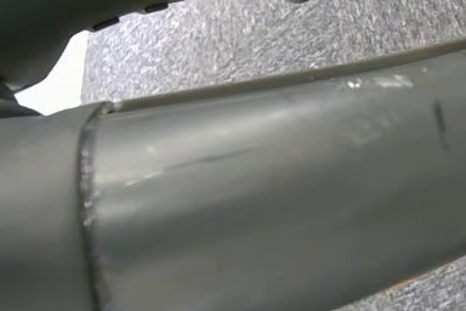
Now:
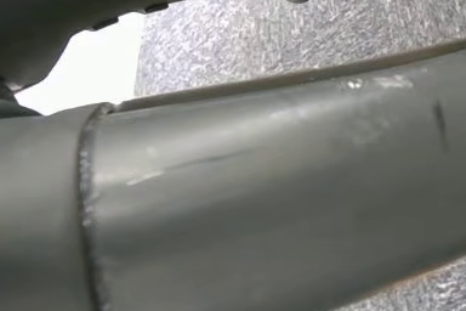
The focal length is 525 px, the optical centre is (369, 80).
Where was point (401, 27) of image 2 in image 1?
[350, 22]
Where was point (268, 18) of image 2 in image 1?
[220, 18]
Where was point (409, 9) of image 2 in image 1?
[357, 4]
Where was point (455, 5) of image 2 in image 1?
out of view
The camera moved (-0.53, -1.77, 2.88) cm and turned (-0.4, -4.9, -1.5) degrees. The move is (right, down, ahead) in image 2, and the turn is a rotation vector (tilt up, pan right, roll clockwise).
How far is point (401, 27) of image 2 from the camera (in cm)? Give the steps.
In image 1: (350, 22)
Lens distortion: small
Corrected for the turn = (350, 22) rotated by (0.4, 4.9, 1.5) degrees = (397, 18)
Parallax in y = 18 − 27 = -9 px, too small to triangulate
Depth by eye ≈ 89.1 cm
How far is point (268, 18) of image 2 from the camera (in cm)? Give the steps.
In image 1: (220, 18)
Lens distortion: small
Corrected for the turn = (220, 18) rotated by (0.4, 4.9, 1.5) degrees = (269, 12)
Parallax in y = 12 − 18 = -6 px, too small to triangulate
Depth by eye ≈ 118.2 cm
